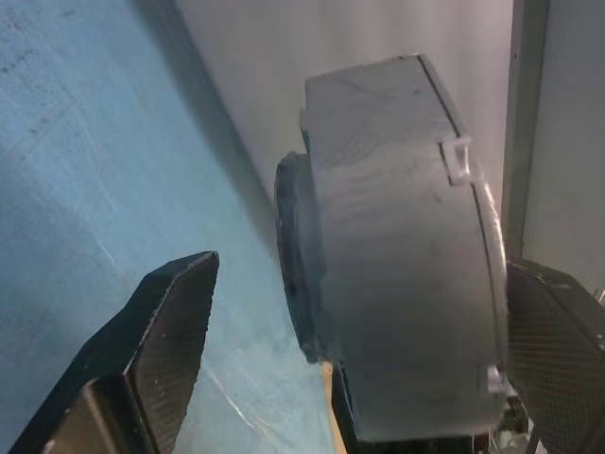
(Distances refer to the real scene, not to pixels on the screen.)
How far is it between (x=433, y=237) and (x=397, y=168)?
0.015 m

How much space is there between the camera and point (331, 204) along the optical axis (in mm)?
70

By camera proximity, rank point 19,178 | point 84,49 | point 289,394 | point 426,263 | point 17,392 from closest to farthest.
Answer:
point 426,263
point 17,392
point 19,178
point 84,49
point 289,394

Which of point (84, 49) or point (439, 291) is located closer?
point (439, 291)

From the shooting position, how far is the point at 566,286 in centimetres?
7.3

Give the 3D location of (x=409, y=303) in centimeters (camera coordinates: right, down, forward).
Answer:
(1.9, 1.3, 6.7)

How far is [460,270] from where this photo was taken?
0.219 feet

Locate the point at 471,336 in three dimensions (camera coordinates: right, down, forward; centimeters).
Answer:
(3.1, 2.0, 6.8)

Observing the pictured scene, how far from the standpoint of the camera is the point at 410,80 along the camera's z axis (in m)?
0.084

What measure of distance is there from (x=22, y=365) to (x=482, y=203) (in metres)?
0.153

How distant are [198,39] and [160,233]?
34.5 centimetres

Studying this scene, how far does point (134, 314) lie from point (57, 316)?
10.7cm

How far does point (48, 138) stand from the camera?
17.9 centimetres

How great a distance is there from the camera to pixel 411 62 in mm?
89

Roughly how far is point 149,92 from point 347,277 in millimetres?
324

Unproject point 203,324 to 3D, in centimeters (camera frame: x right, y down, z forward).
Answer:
(-2.6, 2.5, 9.5)

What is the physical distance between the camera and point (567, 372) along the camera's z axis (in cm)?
6.6

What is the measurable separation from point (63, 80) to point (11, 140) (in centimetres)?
6.9

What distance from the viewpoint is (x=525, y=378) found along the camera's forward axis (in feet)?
0.253

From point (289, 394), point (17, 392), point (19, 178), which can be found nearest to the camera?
point (17, 392)

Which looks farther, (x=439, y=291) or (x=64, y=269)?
(x=64, y=269)

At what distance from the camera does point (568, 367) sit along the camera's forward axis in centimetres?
6.6
